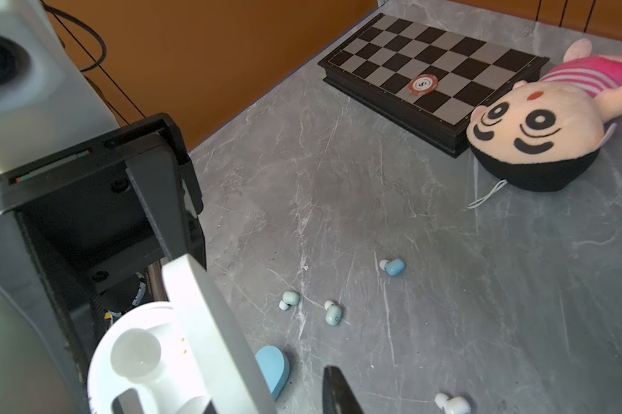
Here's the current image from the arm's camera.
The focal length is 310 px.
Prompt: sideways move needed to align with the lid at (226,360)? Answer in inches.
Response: Maybe 0.5 in left.

